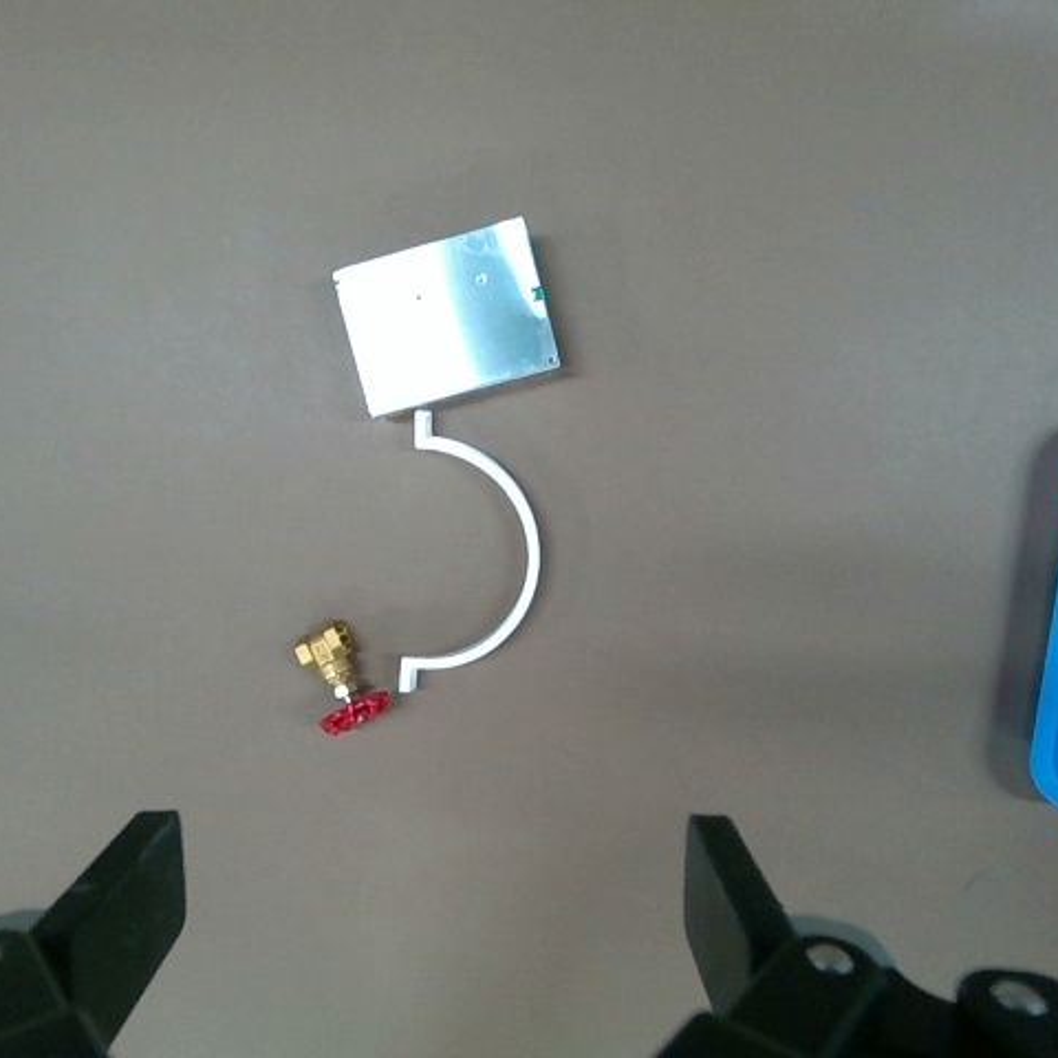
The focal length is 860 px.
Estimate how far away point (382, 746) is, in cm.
63.2
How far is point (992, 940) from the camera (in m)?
0.61
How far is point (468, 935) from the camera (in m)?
0.64
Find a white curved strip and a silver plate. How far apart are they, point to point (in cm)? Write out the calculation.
White curved strip: pixel (428, 441), depth ~ 58.4 cm
Silver plate: pixel (444, 318), depth ~ 55.7 cm
Gap in the image plane ~ 7.9 cm
Depth gap = 58.4 - 55.7 = 2.7 cm
Total distance = sqrt(gap in the image plane**2 + depth gap**2) = sqrt(7.9**2 + 2.7**2) = 8.3 cm
